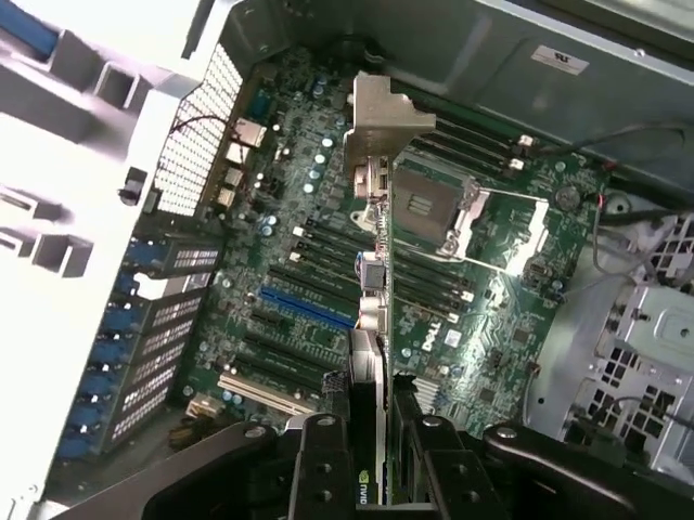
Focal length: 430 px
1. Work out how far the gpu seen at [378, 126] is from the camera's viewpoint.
118 mm
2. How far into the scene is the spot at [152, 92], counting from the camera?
213 mm
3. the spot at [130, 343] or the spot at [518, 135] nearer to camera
The spot at [130, 343]
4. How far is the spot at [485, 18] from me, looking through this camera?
235 mm
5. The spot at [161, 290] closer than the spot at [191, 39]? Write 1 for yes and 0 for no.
0
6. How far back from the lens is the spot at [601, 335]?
376 mm
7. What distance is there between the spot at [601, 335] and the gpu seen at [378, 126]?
353 mm
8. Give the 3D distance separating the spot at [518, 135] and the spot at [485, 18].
136 mm
